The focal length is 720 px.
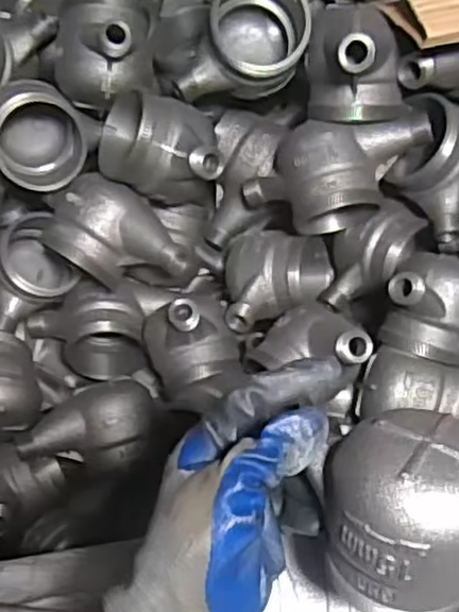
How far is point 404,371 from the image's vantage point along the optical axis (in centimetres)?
58.5

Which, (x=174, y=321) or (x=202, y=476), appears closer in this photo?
(x=202, y=476)

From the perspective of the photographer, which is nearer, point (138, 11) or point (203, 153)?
point (203, 153)

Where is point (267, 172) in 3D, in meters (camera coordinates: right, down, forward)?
(0.034, -0.120, 0.672)

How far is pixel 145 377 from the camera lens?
71.2cm

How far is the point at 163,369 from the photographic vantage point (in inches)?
25.07

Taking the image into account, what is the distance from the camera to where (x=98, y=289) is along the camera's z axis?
67.4 centimetres

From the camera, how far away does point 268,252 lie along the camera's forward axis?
2.130 ft

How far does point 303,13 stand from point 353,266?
0.695ft

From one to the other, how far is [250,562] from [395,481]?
0.253 ft

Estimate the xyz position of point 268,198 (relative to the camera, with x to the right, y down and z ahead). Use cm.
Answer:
(3.4, -9.3, 64.0)

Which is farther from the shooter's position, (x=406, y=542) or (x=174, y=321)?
(x=174, y=321)

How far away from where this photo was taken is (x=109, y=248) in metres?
0.619

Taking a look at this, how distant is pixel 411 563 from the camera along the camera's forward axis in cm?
29.8

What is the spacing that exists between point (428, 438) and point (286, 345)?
28.5 centimetres

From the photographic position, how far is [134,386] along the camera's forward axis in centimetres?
65.0

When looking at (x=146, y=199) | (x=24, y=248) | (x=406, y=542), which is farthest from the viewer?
(x=24, y=248)

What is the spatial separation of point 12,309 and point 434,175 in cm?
39.7

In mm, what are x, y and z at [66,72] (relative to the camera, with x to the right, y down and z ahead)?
(-137, -195, 631)

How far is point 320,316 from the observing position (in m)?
0.605

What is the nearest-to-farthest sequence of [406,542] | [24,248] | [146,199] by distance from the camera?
1. [406,542]
2. [146,199]
3. [24,248]

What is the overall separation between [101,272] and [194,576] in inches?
14.71

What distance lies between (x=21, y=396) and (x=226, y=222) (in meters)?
0.250
